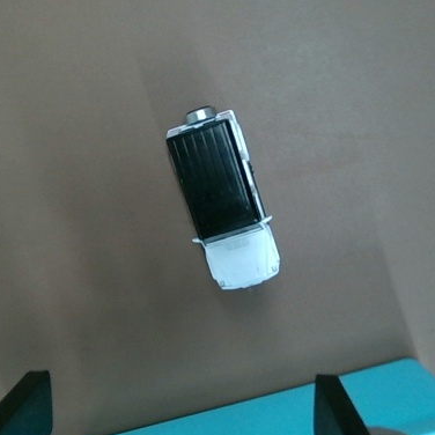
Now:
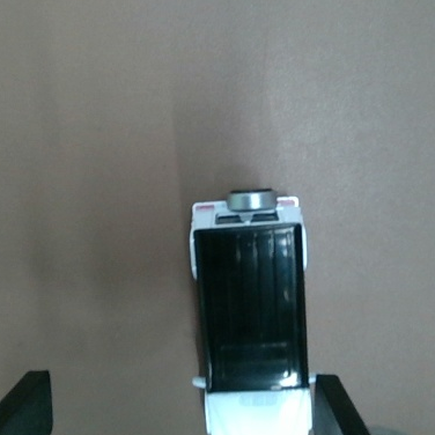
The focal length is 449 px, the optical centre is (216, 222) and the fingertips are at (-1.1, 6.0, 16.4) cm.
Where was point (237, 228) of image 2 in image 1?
[190, 131]
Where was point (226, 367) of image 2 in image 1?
[206, 220]
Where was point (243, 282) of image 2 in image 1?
[203, 163]
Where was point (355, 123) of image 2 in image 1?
[261, 53]
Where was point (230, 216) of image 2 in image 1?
[188, 128]
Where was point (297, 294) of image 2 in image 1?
[238, 161]
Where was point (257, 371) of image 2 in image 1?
[226, 218]
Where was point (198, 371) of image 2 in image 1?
[196, 233]
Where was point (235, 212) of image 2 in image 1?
[191, 125]
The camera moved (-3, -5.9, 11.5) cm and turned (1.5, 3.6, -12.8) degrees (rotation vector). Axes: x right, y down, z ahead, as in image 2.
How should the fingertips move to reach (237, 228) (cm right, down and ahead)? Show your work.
Same point in image 1: (190, 131)
Lens distortion: small
With the camera's turn undone = (190, 131) rotated by (-1.5, -3.6, 12.8) degrees = (182, 136)
Disparity in y = 136 - 228 = -92 px
Pixels from centre = 136 - 222 = -86 px
Depth = (focal length · move down - pixels from centre · move ahead) / disparity = (449 · (-5.9) - (-86) · 11.5) / (-92) = (-2649.1 - (-989)) / (-92) = -1660.1 / (-92) = 18.0 cm
Right of the camera = (x - centre x) · depth / focal length = (237 - 216) · 18.0 / 449 = 0.8 cm
Down from the camera = (y - centre y) · depth / focal length = (228 - 222) · 18.0 / 449 = 0.2 cm
From the fingertips = (right, down, depth) - fingertips = (0.8, 0.2, 18.0) - (-1.1, 6.0, 16.4) = (1.9, -5.8, 1.6) cm
Between the fingers? no
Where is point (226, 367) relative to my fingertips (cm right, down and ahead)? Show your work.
Same point in image 1: (206, 220)
Lens distortion: small
With the camera's turn undone = (206, 220) rotated by (-1.5, -3.6, 12.8) degrees = (177, 226)
Disparity in y = 226 - 367 = -141 px
Pixels from centre = 226 - 222 = 4 px
Depth = (focal length · move down - pixels from centre · move ahead) / disparity = (449 · (-5.9) - 4 · 11.5) / (-141) = (-2649.1 - 46) / (-141) = -2695.1 / (-141) = 19.1 cm
Right of the camera = (x - centre x) · depth / focal length = (226 - 216) · 19.1 / 449 = 0.4 cm
Down from the camera = (y - centre y) · depth / focal length = (367 - 222) · 19.1 / 449 = 6.2 cm
From the fingertips = (right, down, depth) - fingertips = (0.4, 6.2, 19.1) - (-1.1, 6.0, 16.4) = (1.5, 0.2, 2.7) cm
Between the fingers? no
